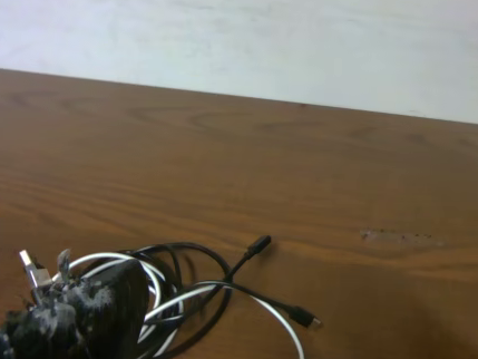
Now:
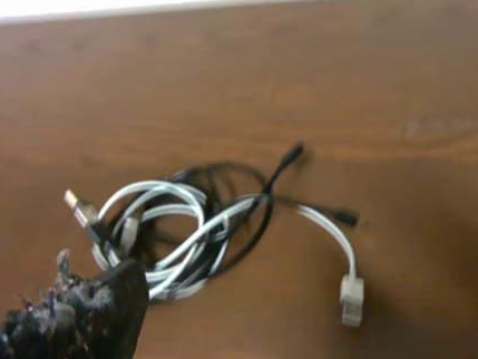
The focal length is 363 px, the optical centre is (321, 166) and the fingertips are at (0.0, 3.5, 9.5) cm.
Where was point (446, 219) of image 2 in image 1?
[394, 329]
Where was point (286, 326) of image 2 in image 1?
out of view
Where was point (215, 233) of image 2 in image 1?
[168, 317]
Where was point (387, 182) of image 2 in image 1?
[343, 286]
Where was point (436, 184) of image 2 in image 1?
[387, 294]
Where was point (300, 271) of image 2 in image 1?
out of view
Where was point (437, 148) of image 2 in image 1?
[391, 258]
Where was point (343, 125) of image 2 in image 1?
[309, 224]
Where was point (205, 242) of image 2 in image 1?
[155, 325]
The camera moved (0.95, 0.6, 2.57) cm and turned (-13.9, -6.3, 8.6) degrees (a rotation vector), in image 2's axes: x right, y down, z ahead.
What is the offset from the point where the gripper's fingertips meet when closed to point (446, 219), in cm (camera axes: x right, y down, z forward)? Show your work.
Same point in image 1: (394, 329)
Lens distortion: small
With the camera's turn undone = (394, 329) rotated by (13.9, 6.3, -8.6) degrees = (446, 221)
Disparity in y = 221 − 219 = 2 px, too small to triangulate
Depth ≈ 25.6 cm
Right of the camera = (x − centre x) × depth / focal length = (446 − 321) × 25.6 / 363 = 8.8 cm
Down from the camera = (y − centre y) × depth / focal length = (219 − 166) × 25.6 / 363 = 3.7 cm
From the fingertips = (right, down, depth) − fingertips = (8.8, 3.7, 25.6) − (0.0, 3.5, 9.5) = (8.8, 0.2, 16.1) cm
Is that point where the fingertips would close? no
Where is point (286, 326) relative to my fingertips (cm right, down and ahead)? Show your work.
Same point in image 1: out of view, so can't triangulate
Depth ≈ 22.1 cm
Right of the camera = (x − centre x) × depth / focal length = (286 − 321) × 22.1 / 363 = -2.1 cm
Down from the camera = (y − centre y) × depth / focal length = (326 − 166) × 22.1 / 363 = 9.7 cm
From the fingertips = (right, down, depth) − fingertips = (-2.1, 9.7, 22.1) − (0.0, 3.5, 9.5) = (-2.1, 6.2, 12.6) cm
Is that point where the fingertips would close? no
